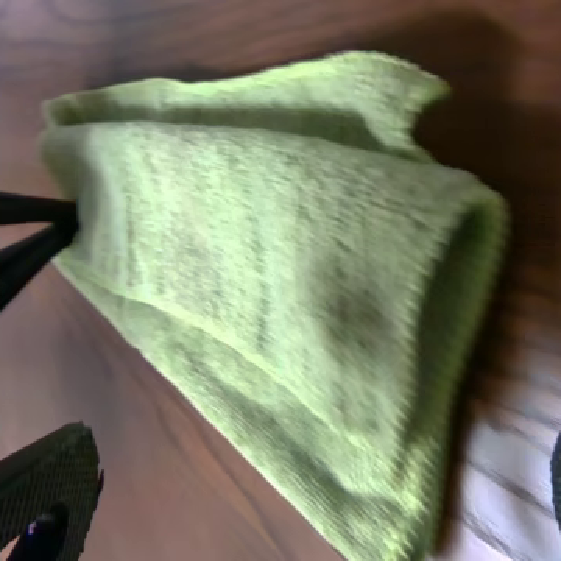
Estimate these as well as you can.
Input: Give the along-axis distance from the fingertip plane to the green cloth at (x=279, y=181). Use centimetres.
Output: about 5.5 cm
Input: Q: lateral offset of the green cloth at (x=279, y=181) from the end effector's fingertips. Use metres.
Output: 0.011 m left
